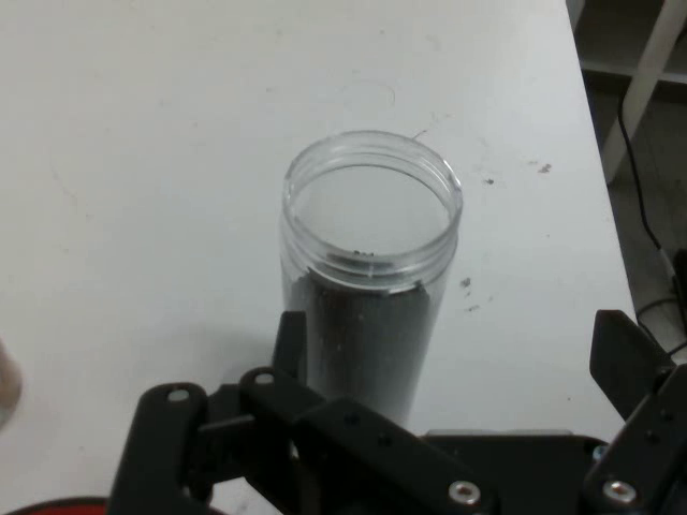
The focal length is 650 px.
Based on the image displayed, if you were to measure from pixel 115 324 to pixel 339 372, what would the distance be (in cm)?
18.6

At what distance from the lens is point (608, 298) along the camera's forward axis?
16.45 inches

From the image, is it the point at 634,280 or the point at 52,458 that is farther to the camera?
the point at 634,280

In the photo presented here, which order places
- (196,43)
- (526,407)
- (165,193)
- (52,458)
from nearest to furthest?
(52,458), (526,407), (165,193), (196,43)

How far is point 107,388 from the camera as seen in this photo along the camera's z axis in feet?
1.186

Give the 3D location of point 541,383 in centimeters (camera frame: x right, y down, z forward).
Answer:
(11.3, 7.3, 37.7)

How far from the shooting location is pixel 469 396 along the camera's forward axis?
370 millimetres

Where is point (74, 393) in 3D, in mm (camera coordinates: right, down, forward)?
(-148, 75, 359)

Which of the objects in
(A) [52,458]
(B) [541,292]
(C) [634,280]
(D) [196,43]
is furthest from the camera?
(C) [634,280]

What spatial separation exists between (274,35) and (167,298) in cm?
29.5

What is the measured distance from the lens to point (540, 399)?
0.370m

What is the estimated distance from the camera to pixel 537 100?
54.8 cm

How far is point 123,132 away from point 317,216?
1.005 ft

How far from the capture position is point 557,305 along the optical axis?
41.3 cm

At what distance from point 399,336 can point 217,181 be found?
0.869 ft

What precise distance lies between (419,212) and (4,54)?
0.460 meters

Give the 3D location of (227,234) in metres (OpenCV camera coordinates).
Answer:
(-0.080, -0.015, 0.436)

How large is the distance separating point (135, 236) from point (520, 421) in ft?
0.874

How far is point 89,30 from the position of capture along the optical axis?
57.4cm

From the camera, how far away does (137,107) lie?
51.4 cm

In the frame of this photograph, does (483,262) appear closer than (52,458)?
No

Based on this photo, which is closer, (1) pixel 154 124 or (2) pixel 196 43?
(1) pixel 154 124

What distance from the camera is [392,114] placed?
527 millimetres
